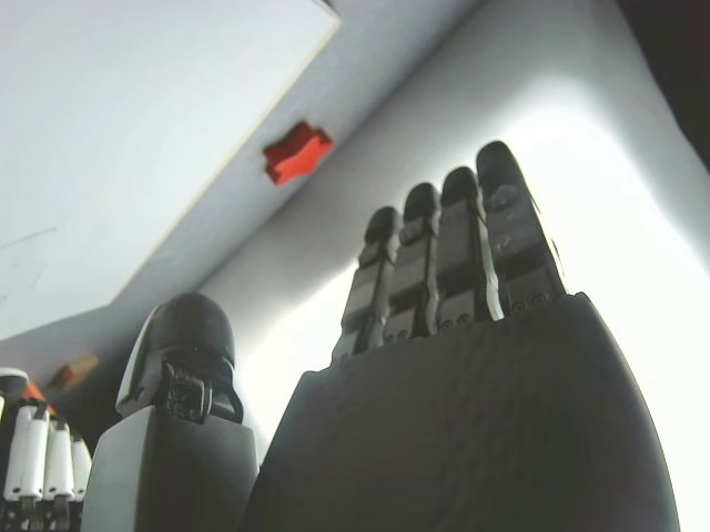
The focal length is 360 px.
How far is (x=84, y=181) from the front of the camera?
17.2 cm

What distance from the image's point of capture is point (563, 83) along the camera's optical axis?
1.029 ft

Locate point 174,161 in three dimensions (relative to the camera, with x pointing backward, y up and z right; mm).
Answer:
(-208, 70, -117)

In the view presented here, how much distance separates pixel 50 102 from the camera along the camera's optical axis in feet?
0.415

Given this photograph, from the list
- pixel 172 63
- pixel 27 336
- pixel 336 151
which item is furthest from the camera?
pixel 336 151

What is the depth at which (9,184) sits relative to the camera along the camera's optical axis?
0.145 meters

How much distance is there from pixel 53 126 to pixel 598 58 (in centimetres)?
37.7

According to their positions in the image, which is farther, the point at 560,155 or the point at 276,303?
the point at 276,303

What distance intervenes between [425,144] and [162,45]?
0.249 metres

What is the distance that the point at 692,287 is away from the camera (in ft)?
1.071

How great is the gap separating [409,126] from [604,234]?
0.676 feet

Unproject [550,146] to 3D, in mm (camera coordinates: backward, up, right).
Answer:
(-326, 122, 153)

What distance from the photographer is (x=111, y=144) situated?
16.4 centimetres

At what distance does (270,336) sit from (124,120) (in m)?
0.336

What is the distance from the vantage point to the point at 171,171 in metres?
0.214

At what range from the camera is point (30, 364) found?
32.5 centimetres

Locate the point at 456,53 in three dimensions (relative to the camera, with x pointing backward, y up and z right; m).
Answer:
(-0.326, 0.205, 0.069)

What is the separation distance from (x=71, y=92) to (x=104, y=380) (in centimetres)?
55.2

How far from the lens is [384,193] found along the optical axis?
0.373m

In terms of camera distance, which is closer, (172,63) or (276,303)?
(172,63)

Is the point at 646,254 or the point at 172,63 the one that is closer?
the point at 172,63

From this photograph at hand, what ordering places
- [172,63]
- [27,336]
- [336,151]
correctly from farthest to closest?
1. [336,151]
2. [27,336]
3. [172,63]
